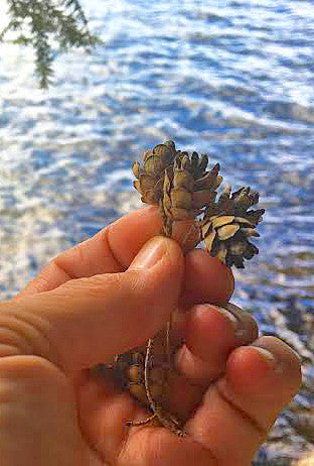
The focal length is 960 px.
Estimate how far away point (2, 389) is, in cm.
26.5
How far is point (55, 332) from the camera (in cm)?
28.5
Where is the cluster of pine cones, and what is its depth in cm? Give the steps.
Pixel: (219, 238)
Edges: (143, 424), (205, 155)
Size in pixels = sqrt((205 - 143)**2 + (424 - 155)**2) = 276 px
True size ~ 8.5 cm
Distance = focal length * true size / size in pixels = 960 * 8.5 / 276 = 29.6 cm
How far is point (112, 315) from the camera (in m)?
0.298
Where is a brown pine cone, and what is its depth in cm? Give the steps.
Pixel: (232, 226)
Edges: (225, 263), (241, 188)
Size in pixels = sqrt((241 - 225)**2 + (263 - 188)**2) = 77 px
True size ~ 2.3 cm
Distance = focal length * true size / size in pixels = 960 * 2.3 / 77 = 28.7 cm
